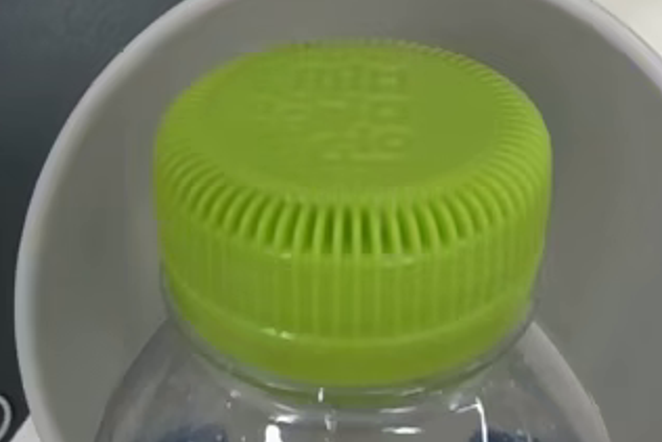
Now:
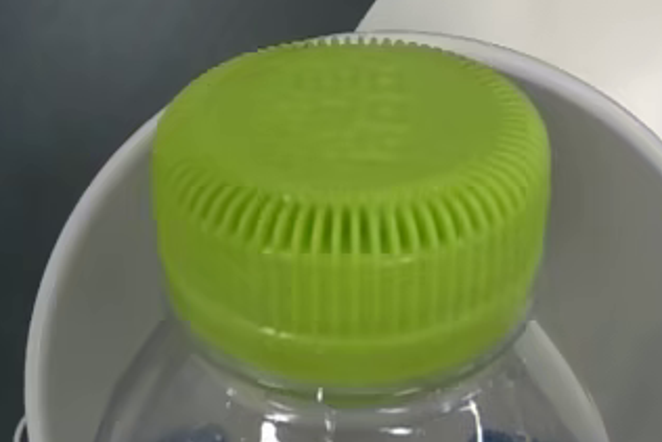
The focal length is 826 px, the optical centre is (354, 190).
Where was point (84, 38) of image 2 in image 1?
[49, 18]
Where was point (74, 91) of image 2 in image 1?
[37, 71]
